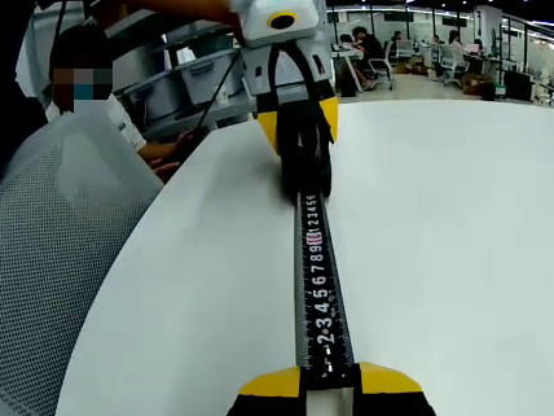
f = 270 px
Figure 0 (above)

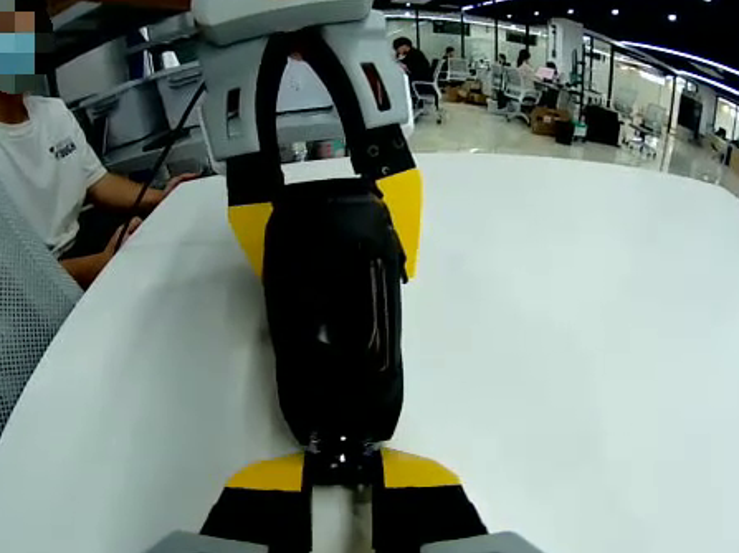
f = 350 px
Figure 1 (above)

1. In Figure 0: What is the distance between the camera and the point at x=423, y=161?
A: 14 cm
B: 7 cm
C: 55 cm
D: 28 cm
D
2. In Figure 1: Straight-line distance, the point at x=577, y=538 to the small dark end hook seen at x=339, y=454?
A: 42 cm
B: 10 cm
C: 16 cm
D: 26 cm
B
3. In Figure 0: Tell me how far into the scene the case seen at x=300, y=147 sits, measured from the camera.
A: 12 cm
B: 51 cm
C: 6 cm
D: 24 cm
D
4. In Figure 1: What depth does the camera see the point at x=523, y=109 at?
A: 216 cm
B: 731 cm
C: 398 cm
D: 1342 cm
C
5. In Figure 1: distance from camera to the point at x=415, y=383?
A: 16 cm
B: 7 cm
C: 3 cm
A
